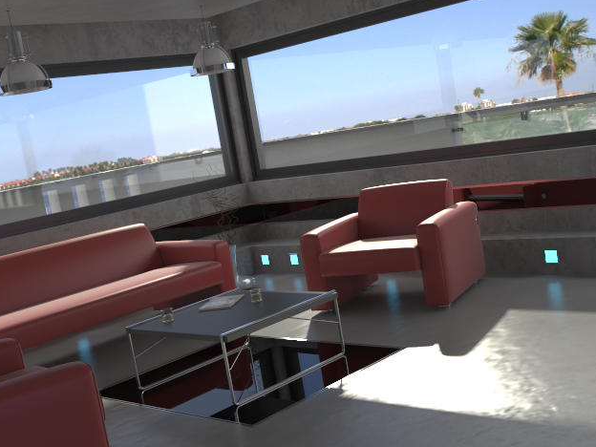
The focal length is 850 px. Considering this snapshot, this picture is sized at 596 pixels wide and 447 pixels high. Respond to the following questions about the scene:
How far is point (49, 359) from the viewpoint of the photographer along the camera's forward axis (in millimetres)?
6805

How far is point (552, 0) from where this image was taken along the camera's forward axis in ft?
23.2

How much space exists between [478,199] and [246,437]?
4.06 meters

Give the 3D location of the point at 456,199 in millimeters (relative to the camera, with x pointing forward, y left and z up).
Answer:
(7832, -1452, 222)

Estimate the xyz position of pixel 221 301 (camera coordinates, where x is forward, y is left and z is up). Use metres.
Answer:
(5.78, 0.53, -0.53)

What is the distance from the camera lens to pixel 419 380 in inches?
189

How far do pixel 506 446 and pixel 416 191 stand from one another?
361 cm

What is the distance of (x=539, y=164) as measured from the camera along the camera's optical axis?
7214 mm

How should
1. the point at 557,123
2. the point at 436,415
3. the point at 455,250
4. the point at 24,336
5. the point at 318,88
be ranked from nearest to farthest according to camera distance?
1. the point at 436,415
2. the point at 24,336
3. the point at 455,250
4. the point at 557,123
5. the point at 318,88

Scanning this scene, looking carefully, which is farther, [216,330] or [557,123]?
[557,123]

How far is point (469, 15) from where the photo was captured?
7594 millimetres

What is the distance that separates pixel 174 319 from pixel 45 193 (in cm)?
307

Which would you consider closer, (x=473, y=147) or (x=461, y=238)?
(x=461, y=238)

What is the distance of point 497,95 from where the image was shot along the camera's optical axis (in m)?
7.56

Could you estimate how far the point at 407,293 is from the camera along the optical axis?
23.2 ft

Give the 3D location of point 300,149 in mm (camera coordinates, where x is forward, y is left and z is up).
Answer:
(9270, -25, 804)

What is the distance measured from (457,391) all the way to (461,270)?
2122 millimetres

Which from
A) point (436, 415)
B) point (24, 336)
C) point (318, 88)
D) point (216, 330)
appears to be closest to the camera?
point (436, 415)

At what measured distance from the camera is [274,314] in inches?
202

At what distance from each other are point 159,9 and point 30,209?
2.29 m

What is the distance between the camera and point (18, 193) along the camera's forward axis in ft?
25.5

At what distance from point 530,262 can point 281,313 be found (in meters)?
2.75

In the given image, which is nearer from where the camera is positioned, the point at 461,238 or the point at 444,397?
the point at 444,397
